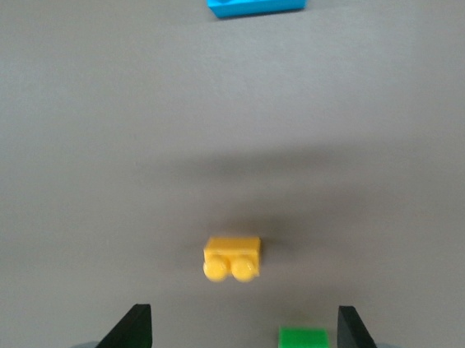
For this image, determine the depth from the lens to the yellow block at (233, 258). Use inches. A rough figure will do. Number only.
14
